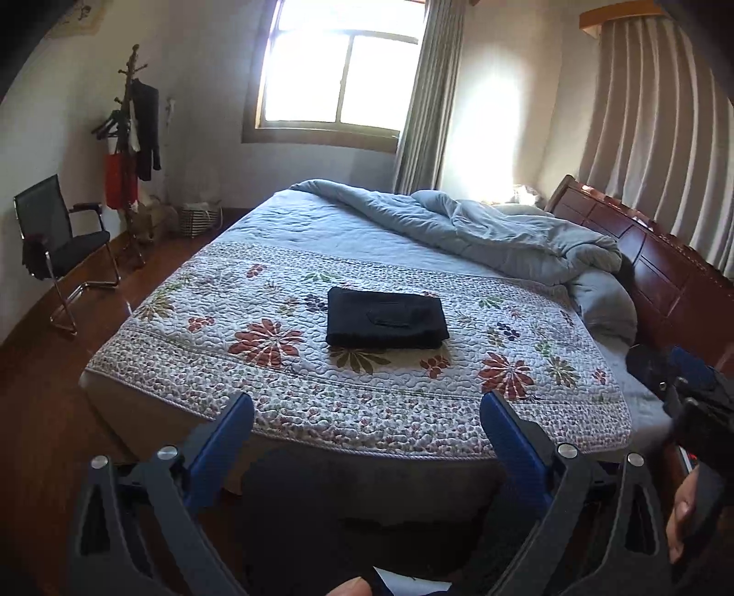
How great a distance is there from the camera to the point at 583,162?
1.25 meters

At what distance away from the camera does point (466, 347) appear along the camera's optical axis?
73.3cm

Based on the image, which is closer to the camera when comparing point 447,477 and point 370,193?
point 447,477

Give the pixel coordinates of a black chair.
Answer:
(64, 238)

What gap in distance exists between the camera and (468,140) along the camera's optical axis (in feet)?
6.22

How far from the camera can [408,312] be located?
74.2cm

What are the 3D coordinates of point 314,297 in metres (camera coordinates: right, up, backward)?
(-0.154, 0.043, -0.823)

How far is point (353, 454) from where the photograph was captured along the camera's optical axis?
0.46m

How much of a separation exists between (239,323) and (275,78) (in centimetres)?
236.7

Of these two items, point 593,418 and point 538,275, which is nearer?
point 593,418

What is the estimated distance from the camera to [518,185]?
201.4 cm

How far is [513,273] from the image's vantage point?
1133 mm

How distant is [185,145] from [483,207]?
2.64 metres

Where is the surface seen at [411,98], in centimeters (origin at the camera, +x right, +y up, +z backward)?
(33.6, 161.2, -165.7)

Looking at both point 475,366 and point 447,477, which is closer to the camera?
point 447,477

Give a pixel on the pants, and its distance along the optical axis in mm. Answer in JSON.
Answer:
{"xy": [386, 324], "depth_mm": 705}

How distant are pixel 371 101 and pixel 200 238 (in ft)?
6.21

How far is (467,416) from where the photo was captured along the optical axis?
55.0 centimetres

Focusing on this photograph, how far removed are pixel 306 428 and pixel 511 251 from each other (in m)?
1.11

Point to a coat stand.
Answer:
(130, 151)

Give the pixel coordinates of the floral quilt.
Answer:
[257, 403]
